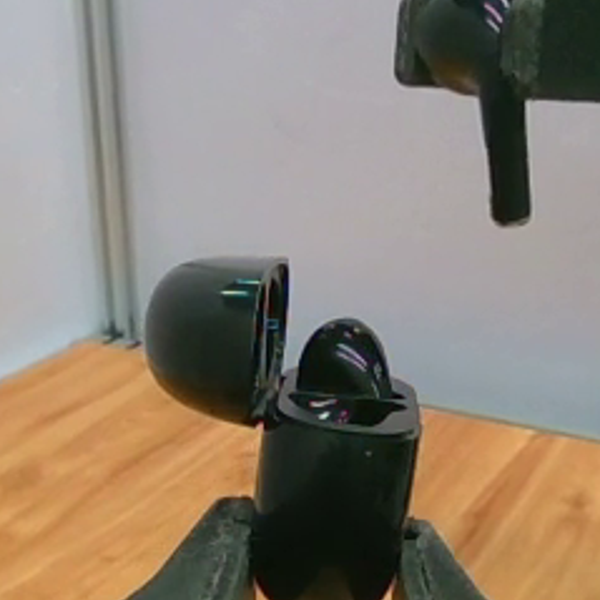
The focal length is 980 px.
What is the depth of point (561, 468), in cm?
71.5
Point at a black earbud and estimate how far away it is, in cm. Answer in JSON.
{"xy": [455, 23], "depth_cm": 12.9}
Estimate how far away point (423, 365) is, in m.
0.91
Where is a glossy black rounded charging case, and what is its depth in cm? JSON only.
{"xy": [340, 423], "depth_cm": 11.8}
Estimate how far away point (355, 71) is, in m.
0.83
